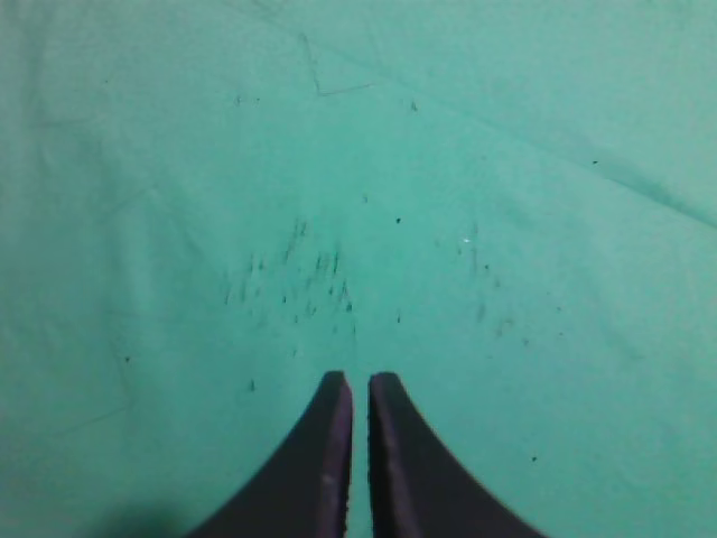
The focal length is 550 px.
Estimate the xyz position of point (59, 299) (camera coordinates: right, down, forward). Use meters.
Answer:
(-0.128, 0.022, 0.235)

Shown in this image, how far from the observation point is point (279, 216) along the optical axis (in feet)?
0.801

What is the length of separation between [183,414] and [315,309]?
0.069 m

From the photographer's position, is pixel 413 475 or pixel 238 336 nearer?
pixel 413 475

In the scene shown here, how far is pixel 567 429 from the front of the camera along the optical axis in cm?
23.1

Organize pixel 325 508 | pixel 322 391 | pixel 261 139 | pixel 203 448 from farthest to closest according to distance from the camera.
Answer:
1. pixel 261 139
2. pixel 203 448
3. pixel 322 391
4. pixel 325 508

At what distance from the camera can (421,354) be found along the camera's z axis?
23.5cm

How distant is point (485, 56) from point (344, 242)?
11.1 cm

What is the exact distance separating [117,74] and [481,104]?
0.168 m

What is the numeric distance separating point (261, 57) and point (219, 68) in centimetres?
2.0

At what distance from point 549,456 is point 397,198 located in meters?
0.126

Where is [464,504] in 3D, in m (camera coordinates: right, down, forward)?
(0.013, 0.032, 0.070)

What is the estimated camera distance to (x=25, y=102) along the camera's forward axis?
0.821ft

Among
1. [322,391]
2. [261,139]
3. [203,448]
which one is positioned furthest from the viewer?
[261,139]

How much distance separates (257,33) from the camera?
0.259m

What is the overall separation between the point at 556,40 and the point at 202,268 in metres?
0.195

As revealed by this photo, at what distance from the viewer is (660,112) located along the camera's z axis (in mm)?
257

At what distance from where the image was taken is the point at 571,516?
225mm

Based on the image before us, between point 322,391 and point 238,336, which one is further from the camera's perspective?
point 238,336

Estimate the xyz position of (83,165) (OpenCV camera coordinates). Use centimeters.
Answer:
(-12.3, -3.7, 24.6)

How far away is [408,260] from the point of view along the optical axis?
0.242 metres

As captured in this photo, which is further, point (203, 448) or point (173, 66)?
point (173, 66)

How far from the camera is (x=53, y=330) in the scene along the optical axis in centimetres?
23.3
